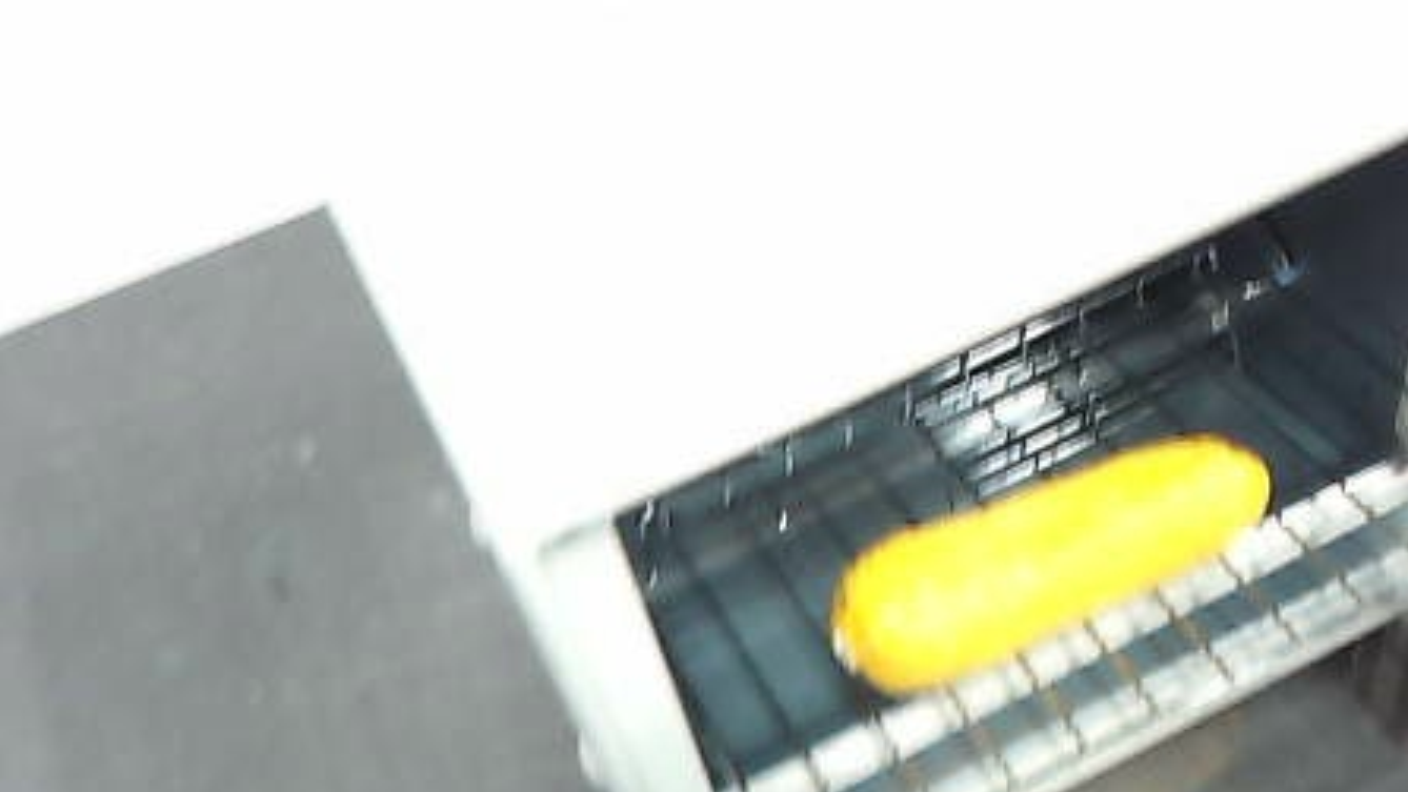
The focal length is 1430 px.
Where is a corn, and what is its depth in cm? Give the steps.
Position in the image: (951, 594)
Endpoints: (834, 637), (1268, 482)
Size in the image = √((1268 - 834)² + (637 - 482)²) = 461 px
Actual size ≈ 13.6 cm
Depth = focal length · actual size / size in the image = 1430 · 13.6 / 461 = 42.2 cm
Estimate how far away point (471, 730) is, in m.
0.542
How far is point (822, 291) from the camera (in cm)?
34.4
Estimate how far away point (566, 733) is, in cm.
53.2
